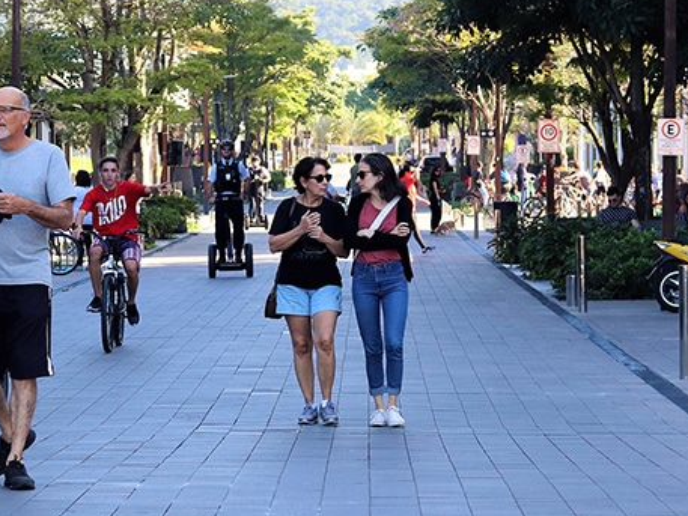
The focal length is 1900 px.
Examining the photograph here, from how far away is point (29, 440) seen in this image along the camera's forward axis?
9756 mm

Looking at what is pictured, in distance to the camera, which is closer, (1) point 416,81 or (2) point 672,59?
(2) point 672,59

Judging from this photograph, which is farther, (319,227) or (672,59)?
(672,59)

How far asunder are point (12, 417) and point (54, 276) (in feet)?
67.0

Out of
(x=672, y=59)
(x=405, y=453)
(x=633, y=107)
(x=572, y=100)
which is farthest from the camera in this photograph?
(x=572, y=100)

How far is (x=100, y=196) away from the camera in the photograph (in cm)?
1812

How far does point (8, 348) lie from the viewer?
31.3 ft

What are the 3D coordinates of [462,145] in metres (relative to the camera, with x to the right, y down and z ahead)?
(4.85, -4.61, 77.80)

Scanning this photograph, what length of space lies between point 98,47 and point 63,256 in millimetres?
7566

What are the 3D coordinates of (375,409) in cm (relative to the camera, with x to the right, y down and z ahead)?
(21, 102, 1280)

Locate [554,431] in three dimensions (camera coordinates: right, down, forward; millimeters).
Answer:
(1336, 1099, 12157)

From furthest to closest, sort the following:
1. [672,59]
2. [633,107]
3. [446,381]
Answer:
[633,107]
[672,59]
[446,381]

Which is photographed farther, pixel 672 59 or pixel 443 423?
pixel 672 59

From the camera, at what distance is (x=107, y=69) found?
42.4m

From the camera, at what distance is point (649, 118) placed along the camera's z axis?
33573 millimetres

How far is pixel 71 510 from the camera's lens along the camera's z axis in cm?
891

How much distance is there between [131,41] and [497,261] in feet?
34.3

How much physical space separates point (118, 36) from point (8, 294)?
3161 centimetres

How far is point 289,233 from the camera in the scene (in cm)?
1218

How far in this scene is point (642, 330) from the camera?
20.3m

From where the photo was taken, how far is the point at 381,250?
12342 mm

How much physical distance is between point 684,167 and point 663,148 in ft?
180

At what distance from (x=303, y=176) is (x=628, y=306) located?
39.8 feet
